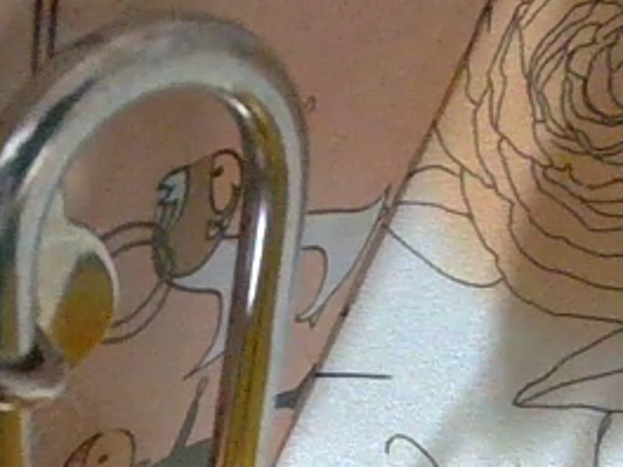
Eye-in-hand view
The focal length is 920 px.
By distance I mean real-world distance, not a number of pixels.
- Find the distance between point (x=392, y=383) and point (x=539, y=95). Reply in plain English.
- The distance is about 3.2 centimeters.
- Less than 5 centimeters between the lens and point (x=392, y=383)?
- Nope.
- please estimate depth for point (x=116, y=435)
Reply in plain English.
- Roughly 8.7 centimeters.
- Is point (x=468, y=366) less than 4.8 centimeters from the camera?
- Nope.
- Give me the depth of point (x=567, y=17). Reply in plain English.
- 8.9 centimeters, roughly.
